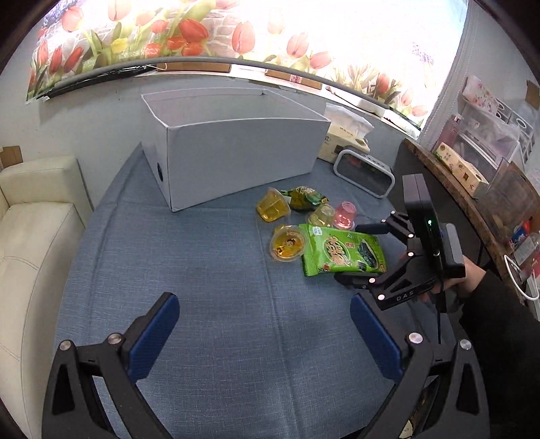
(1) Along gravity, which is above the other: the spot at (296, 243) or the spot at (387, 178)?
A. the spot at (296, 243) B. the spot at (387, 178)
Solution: B. the spot at (387, 178)
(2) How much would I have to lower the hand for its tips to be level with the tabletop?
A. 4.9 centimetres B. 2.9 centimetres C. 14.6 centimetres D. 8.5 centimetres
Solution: D. 8.5 centimetres
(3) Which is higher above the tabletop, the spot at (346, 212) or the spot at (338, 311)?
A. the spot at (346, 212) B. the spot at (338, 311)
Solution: A. the spot at (346, 212)
